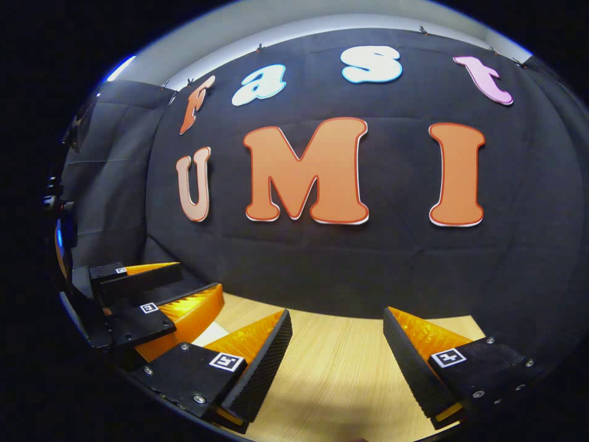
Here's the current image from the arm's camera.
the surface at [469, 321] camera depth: 354 mm
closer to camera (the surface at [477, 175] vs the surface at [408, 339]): The surface at [408, 339]
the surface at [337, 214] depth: 462 mm
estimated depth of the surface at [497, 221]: 293 mm
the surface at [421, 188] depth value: 373 mm
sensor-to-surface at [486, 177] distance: 291 mm
